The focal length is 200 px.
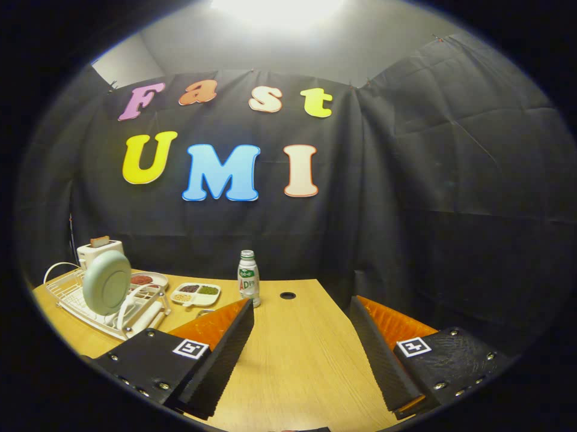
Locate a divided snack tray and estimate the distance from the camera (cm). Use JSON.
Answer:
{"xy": [195, 293], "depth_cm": 56.1}

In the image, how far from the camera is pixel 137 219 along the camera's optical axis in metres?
0.755

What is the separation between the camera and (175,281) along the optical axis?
0.671 metres

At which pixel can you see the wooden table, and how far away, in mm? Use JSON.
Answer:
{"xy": [300, 353], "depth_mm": 313}

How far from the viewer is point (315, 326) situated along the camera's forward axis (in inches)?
16.87

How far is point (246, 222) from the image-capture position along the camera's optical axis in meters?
0.898

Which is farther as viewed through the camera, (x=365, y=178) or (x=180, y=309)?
(x=365, y=178)

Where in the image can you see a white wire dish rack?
[73, 300]

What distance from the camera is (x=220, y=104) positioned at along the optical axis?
0.857 metres

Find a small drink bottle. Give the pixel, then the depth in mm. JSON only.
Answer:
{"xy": [249, 277], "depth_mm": 523}

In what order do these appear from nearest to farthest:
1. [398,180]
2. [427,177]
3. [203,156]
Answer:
[427,177] → [398,180] → [203,156]

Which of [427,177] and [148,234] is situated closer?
[427,177]

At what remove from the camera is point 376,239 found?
0.851m

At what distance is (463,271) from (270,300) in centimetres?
65.5

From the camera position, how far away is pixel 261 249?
91.1cm

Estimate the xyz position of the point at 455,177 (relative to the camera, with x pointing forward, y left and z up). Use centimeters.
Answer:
(47.4, -55.8, 16.1)

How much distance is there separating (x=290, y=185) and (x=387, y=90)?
83.3 cm

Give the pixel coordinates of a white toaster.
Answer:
(99, 249)

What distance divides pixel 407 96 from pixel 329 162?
1.967 ft

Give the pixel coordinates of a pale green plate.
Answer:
[106, 281]

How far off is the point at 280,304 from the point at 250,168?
0.688 m

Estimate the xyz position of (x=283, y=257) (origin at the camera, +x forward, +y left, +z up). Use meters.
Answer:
(0.932, 0.024, -0.227)

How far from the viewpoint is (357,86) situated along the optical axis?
3.299 ft
